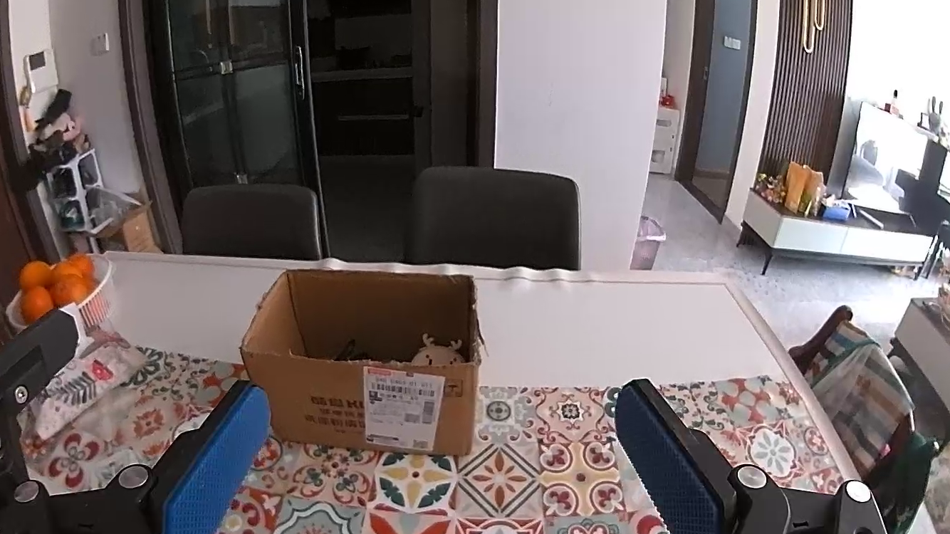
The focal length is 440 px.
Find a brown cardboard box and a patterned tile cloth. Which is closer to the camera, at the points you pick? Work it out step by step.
Brown cardboard box: at (310, 315), depth ≈ 55.0 cm
Patterned tile cloth: at (543, 517), depth ≈ 39.0 cm
Depths: 39.0 < 55.0
Answer: patterned tile cloth
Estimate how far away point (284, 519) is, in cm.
38.3
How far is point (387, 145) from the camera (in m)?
3.50
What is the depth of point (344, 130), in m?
3.46
